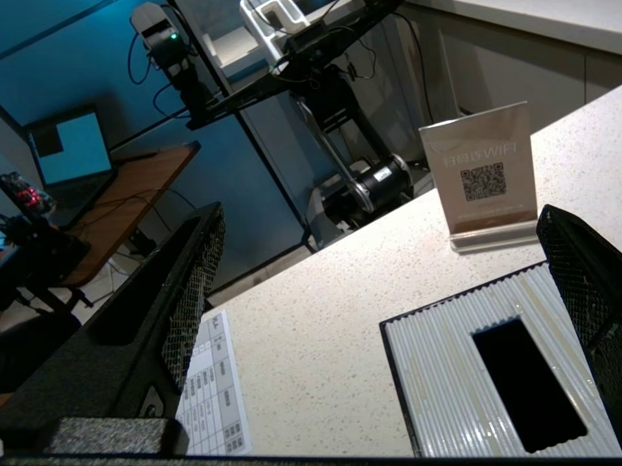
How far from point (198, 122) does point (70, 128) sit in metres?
0.385

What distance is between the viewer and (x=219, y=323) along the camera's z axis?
0.570m

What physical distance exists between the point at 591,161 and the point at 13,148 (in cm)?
164.8

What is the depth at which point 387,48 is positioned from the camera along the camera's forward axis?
169.0 cm

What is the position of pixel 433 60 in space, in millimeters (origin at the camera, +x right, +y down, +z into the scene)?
(432, -608, 1460)

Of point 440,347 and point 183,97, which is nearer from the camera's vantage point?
point 440,347

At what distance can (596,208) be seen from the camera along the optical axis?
0.442m

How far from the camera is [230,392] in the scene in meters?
0.477

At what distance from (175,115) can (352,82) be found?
704 millimetres

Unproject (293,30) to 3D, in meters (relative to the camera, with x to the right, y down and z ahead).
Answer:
(-0.049, -0.622, 1.308)

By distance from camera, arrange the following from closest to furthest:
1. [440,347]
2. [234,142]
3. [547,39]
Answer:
[440,347] → [547,39] → [234,142]

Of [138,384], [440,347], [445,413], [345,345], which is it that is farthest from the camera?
[345,345]

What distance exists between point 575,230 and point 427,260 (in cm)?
40.0

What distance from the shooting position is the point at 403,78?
1.774 m

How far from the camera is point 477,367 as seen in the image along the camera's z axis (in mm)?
224

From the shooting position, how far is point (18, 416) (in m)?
0.069

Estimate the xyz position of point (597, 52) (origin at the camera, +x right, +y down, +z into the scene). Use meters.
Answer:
(0.542, -0.343, 0.754)

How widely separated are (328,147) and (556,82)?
68.9cm

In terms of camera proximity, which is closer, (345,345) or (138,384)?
(138,384)

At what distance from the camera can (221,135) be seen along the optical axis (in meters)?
1.698

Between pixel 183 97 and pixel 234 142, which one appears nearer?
pixel 183 97

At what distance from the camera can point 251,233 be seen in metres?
1.968

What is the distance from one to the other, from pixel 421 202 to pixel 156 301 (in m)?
0.519
